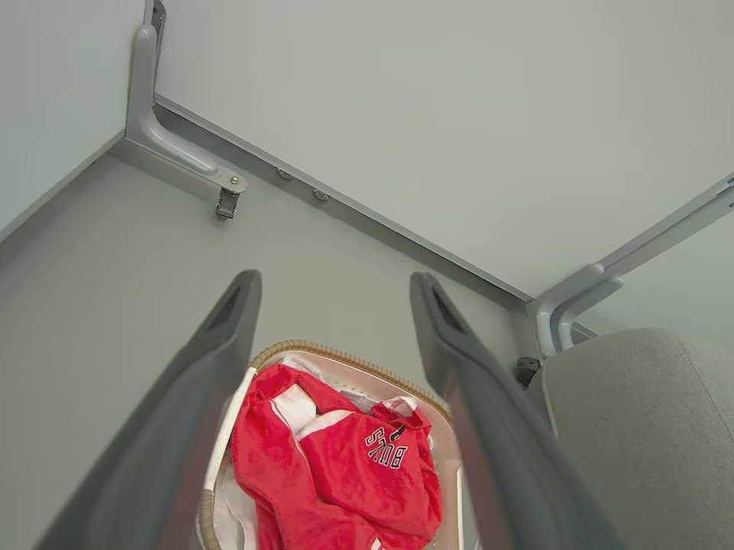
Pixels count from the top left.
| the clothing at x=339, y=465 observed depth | 41.8 centimetres |
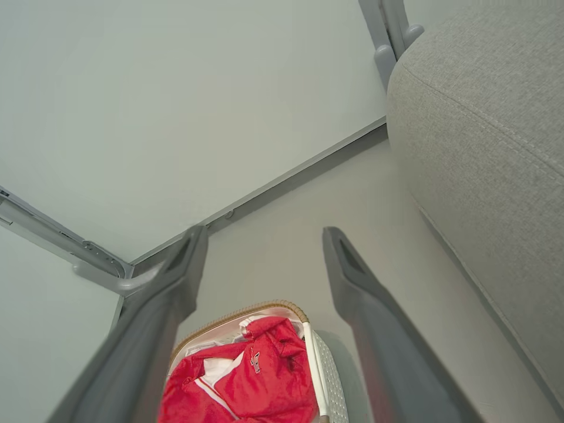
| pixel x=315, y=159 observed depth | 78.3 centimetres |
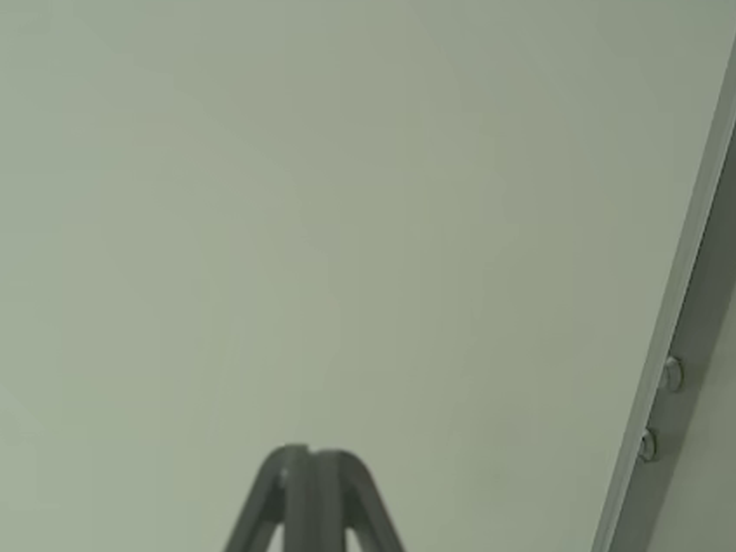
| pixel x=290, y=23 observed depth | 65.3 centimetres |
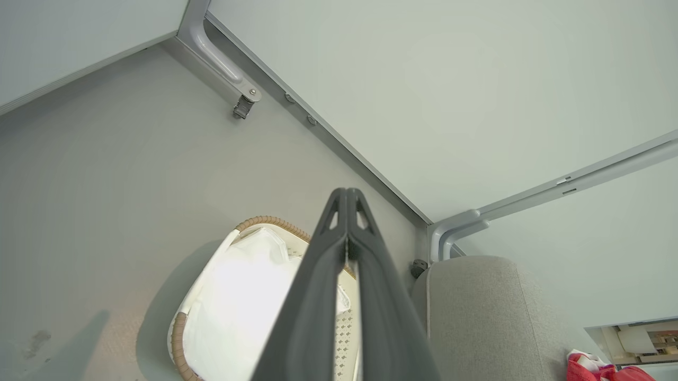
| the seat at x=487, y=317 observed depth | 52.8 centimetres |
